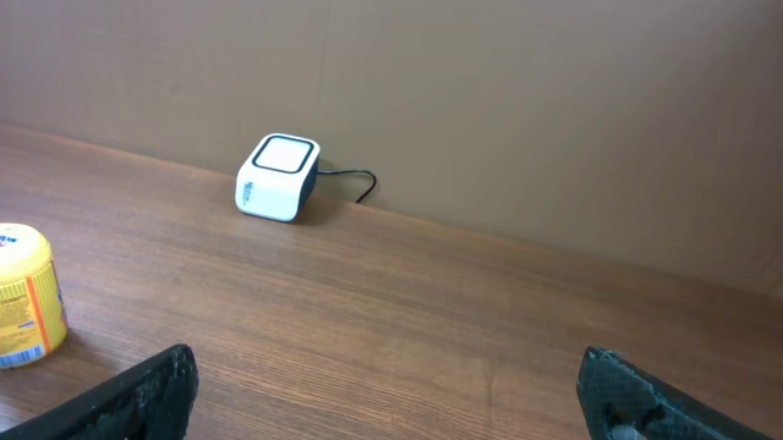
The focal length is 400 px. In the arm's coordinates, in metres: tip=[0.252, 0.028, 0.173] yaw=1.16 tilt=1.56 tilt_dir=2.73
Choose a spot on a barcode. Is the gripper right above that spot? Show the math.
Barcode: at (26, 356)
Spot straight below the gripper: below the picture
Gap right in the picture ≈ -0.228 m
Gap up in the picture ≈ 0.138 m
Picture right, in the arm's axes = (cos(yaw), sin(yaw)) = (cos(1.16), sin(1.16)) = (0.399, 0.917)
Picture up, in the arm's axes = (-sin(yaw), cos(yaw)) = (-0.917, 0.399)
Move = gap right * picture right + gap up * picture up = -0.228 * (0.399, 0.917) + 0.138 * (-0.917, 0.399) = (-0.218, -0.154) m
New position = tip + move = (0.252, 0.028) + (-0.218, -0.154) = (0.034, -0.126) m
Distance to move = sqrt((-0.218)^2 + (-0.154)^2) = 0.267 m
Lined up (within 0.02 m)? 0.267 >= 0.02, so no
